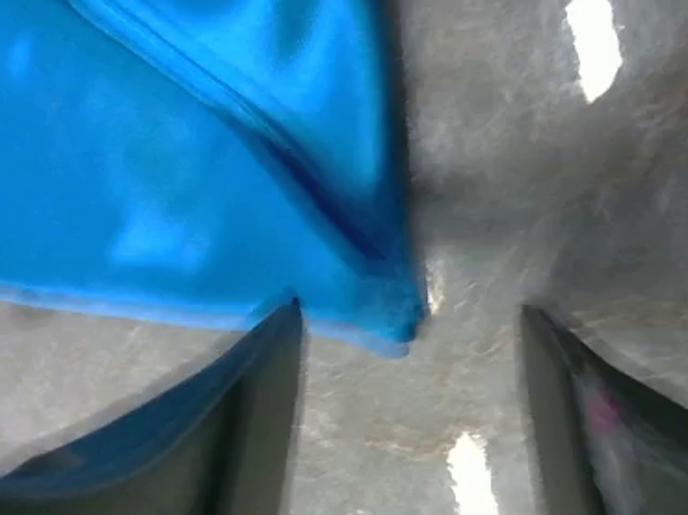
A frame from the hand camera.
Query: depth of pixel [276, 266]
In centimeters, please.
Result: 17.2 centimeters
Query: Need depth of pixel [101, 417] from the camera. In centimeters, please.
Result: 30.9 centimeters
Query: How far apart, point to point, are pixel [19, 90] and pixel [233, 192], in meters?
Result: 0.078 meters
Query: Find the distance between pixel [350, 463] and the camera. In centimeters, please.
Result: 21.8 centimeters
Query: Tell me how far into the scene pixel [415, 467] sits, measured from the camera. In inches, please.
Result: 7.9 inches
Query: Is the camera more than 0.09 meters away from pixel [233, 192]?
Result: Yes
